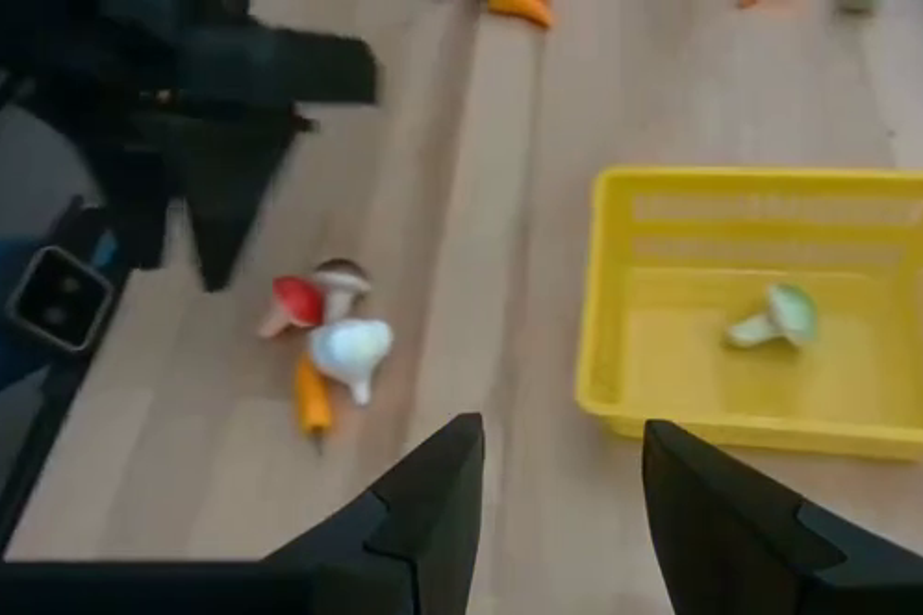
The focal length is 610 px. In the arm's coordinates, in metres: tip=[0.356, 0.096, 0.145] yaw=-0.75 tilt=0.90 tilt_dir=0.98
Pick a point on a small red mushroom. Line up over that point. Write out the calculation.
Small red mushroom: pixel (297, 304)
Going straight down, the gripper lands at: (614, 575)
Gap right in the image ≈ -0.142 m
Gap up in the image ≈ 0.122 m
Image right, in the arm's axes = (cos(yaw), sin(yaw)) = (cos(-0.75), sin(-0.75)) = (0.732, -0.682)
Image up, in the arm's axes = (-sin(yaw), cos(yaw)) = (0.682, 0.732)
Move = gap right × image right + gap up × image up = -0.142 × (0.732, -0.682) + 0.122 × (0.682, 0.732) = (-0.021, 0.186) m
Goal = tip + move = (0.356, 0.096) + (-0.021, 0.186) = (0.335, 0.282) m
Distance to move = √((-0.021)² + 0.186²) = 0.187 m
Lined up to begin with (within 0.02 m)? 0.187 ≥ 0.02, so no
